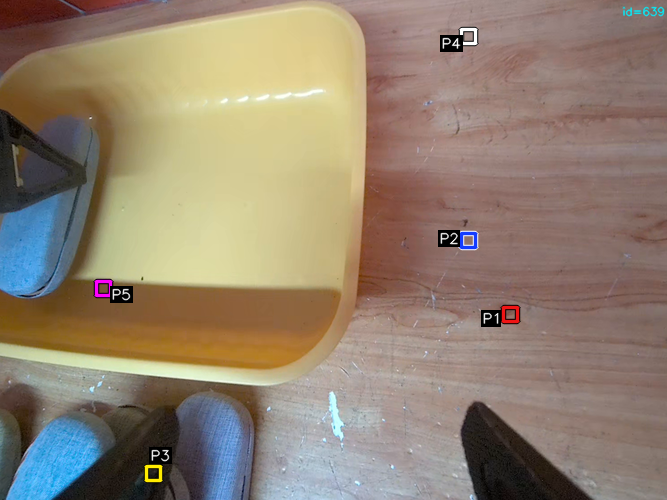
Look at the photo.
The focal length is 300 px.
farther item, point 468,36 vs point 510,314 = Point 468,36.
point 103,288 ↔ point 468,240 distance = 32 centimetres.
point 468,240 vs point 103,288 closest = Point 468,240.
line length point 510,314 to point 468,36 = 23 centimetres.
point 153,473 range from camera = 8 centimetres.
